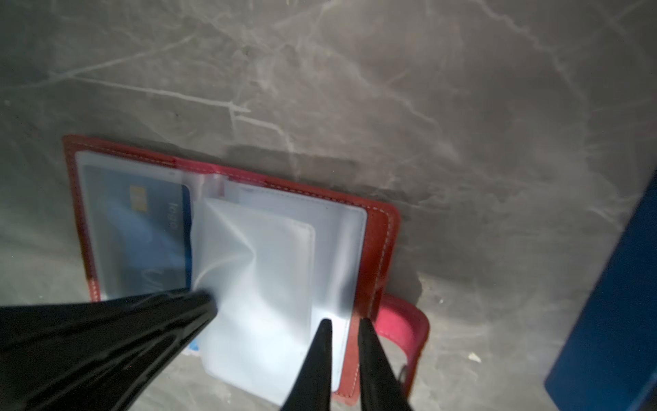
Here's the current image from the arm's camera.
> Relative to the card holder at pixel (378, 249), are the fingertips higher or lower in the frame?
The fingertips are lower in the frame.
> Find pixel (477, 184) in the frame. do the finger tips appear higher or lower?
The finger tips are lower in the frame.
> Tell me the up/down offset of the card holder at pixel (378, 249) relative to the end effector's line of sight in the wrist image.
2.6 centimeters up relative to the gripper axis.
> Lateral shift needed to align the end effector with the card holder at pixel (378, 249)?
Estimate: 1.7 centimeters to the right.
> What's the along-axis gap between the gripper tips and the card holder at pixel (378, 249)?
1.8 centimeters ahead.
